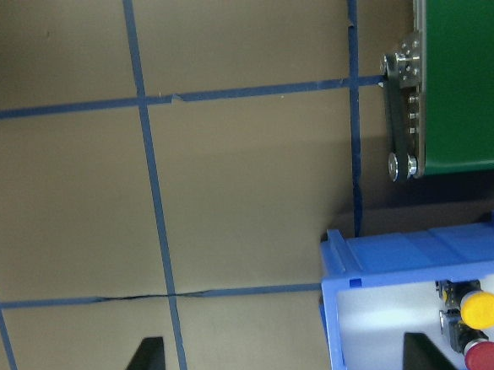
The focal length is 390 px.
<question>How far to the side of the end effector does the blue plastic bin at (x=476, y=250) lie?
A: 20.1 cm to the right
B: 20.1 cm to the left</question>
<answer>A</answer>
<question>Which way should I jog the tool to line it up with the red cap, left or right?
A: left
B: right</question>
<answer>B</answer>
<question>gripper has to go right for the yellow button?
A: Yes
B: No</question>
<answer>A</answer>
